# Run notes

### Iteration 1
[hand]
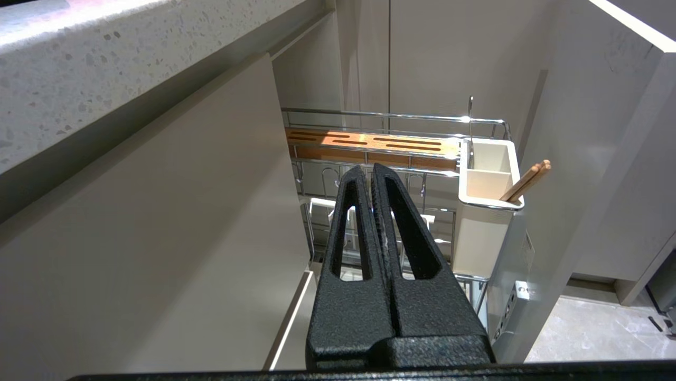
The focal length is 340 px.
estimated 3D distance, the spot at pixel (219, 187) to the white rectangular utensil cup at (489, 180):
0.384 m
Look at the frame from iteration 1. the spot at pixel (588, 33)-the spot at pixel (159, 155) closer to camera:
The spot at pixel (159, 155)

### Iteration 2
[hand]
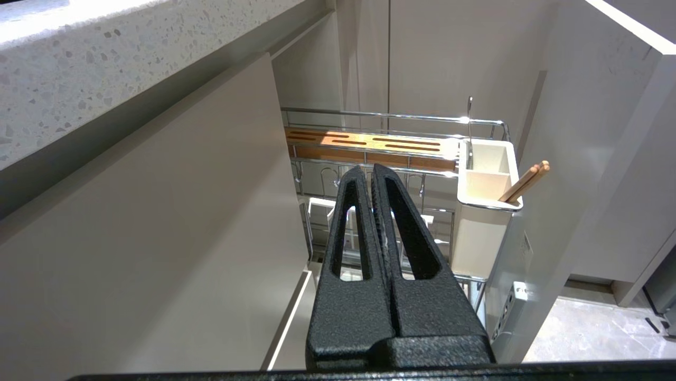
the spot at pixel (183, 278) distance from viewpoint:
0.270 m
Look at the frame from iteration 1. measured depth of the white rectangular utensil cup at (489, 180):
0.502 m
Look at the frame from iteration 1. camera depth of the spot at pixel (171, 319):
0.260 m
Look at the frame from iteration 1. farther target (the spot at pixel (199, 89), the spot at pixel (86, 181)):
The spot at pixel (199, 89)
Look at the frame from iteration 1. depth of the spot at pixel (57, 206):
0.171 m
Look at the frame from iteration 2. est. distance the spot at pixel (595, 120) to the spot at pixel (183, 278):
0.450 m
